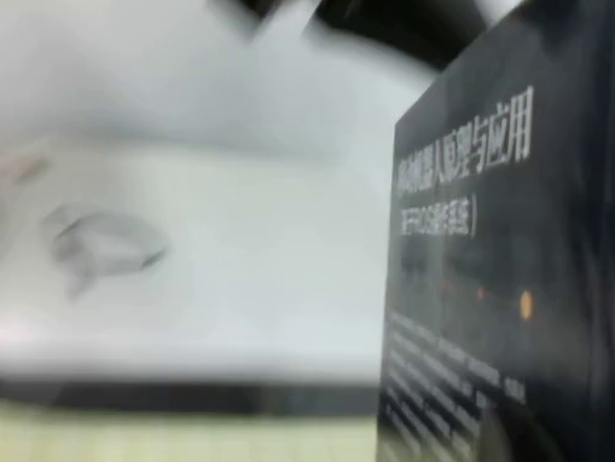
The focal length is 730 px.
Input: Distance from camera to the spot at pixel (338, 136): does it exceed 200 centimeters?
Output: no
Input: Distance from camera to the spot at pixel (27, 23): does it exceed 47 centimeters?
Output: yes
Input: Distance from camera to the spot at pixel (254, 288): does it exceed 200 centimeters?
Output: no
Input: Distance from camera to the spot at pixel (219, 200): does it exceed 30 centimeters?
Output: yes
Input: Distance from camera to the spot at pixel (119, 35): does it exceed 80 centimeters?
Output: no
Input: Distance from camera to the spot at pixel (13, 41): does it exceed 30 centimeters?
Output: yes
